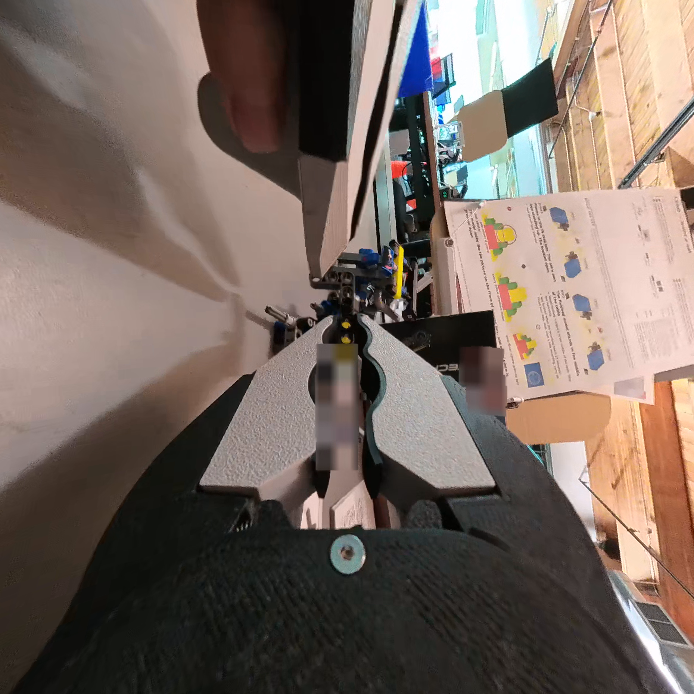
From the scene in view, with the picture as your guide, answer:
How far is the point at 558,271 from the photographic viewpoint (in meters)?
0.427

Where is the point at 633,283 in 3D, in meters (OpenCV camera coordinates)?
(0.426, -0.094, 0.446)

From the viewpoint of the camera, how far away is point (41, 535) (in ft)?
0.267

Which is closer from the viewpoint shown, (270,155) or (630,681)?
(630,681)

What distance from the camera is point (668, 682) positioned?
318.5 cm

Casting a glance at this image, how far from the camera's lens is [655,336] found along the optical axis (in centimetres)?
44.3

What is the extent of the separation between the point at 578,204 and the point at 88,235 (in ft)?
1.899

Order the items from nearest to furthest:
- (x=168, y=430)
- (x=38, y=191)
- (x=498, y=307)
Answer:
(x=38, y=191)
(x=168, y=430)
(x=498, y=307)

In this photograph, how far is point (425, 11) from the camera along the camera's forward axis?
39.0 cm

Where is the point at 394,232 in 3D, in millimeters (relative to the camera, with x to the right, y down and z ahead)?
(100, -241, 625)

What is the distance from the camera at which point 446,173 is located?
4.800 metres

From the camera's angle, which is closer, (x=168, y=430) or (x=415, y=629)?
(x=415, y=629)

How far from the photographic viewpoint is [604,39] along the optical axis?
449.2 centimetres

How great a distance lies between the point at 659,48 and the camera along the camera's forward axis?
135.37 inches

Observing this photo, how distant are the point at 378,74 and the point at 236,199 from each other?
10.7 cm

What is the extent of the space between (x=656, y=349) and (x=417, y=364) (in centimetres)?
54.6

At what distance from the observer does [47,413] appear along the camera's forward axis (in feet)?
0.279

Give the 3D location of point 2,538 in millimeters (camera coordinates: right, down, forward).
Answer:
(-85, 47, 75)

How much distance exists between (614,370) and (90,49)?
57.6cm

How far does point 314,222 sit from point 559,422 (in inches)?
17.32

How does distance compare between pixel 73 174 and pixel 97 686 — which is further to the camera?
pixel 73 174

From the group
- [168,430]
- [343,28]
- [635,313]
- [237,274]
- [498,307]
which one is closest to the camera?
[343,28]

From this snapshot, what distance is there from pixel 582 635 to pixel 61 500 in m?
0.122
